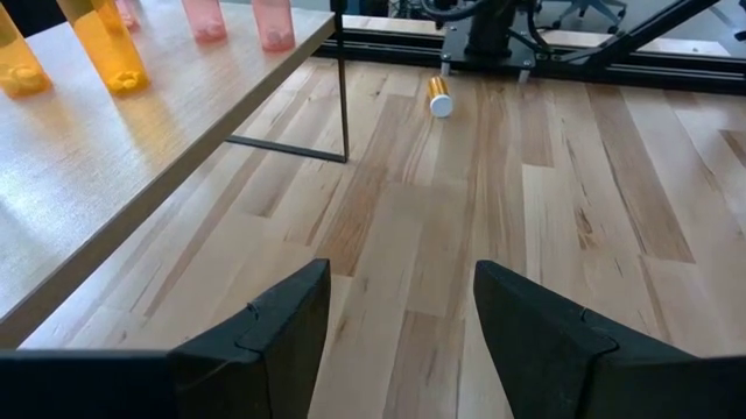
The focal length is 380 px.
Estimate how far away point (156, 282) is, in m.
0.29
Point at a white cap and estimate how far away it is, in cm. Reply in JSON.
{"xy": [441, 104], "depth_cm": 44.6}
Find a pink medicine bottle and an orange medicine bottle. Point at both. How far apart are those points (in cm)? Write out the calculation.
Pink medicine bottle: at (281, 34), depth ≈ 24.2 cm
Orange medicine bottle: at (105, 28), depth ≈ 19.7 cm
Difference across the image ≈ 8.4 cm
Depth difference = 24.2 − 19.7 = 4.5 cm
Total distance = √(difference across the image² + depth difference²) = √(8.4² + 4.5²) = 9.5 cm
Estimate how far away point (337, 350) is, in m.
0.25
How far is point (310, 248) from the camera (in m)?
0.32
